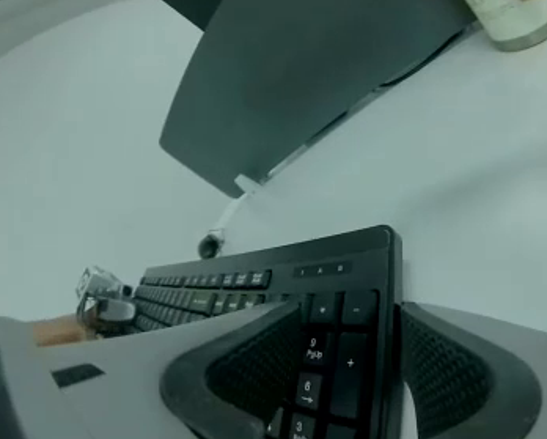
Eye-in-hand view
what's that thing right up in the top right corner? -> it's the bottom part of a pale, rounded container, like a cup or can, cut off by the edge of the picture.
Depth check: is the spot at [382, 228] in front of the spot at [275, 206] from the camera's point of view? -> yes
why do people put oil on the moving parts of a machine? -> oil cuts down friction, so the parts move smoothly and wear out more slowly.
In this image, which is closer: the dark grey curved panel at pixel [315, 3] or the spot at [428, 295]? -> spot at [428, 295]
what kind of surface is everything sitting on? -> it's all on a plain, smooth, pale surface that looks like a white tabletop.
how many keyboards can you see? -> there's just one keyboard.
